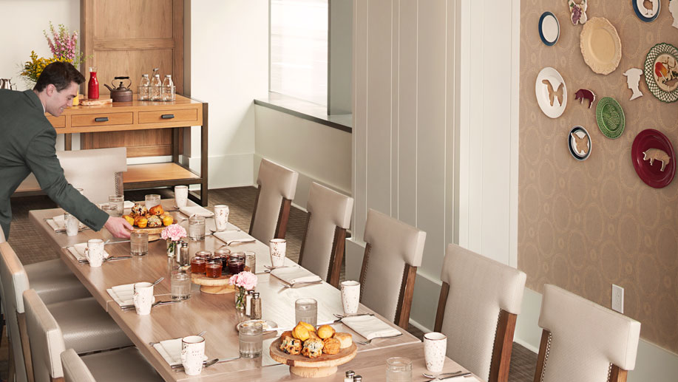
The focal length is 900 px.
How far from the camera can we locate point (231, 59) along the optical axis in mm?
8187

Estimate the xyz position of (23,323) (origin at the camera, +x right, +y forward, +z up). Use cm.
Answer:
(-102, 288, -43)

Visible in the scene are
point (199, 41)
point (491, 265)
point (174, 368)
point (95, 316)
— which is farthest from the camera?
point (199, 41)

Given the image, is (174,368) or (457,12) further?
(457,12)

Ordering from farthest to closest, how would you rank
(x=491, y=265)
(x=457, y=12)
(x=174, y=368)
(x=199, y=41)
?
(x=199, y=41), (x=457, y=12), (x=491, y=265), (x=174, y=368)

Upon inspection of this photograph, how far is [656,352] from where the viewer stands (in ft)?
12.4

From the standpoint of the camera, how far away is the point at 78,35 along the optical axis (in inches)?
309

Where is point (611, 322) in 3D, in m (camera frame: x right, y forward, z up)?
(0.73, 2.44, -0.35)

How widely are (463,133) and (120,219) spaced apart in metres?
1.72

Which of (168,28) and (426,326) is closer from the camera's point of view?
(426,326)

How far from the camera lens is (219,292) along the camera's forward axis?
3161mm

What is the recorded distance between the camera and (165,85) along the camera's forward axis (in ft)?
25.4

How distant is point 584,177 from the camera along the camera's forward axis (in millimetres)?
4143

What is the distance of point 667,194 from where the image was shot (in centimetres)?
369

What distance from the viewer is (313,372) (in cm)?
244

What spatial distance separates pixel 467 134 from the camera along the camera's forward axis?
175 inches

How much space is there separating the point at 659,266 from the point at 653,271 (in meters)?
0.05

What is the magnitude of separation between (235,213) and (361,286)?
377cm

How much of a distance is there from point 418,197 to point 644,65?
4.85 feet

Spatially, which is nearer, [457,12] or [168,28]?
[457,12]

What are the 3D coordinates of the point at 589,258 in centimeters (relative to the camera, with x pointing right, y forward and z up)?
(115, 417, -31)

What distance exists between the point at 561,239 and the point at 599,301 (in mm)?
353

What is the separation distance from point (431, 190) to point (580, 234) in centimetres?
84
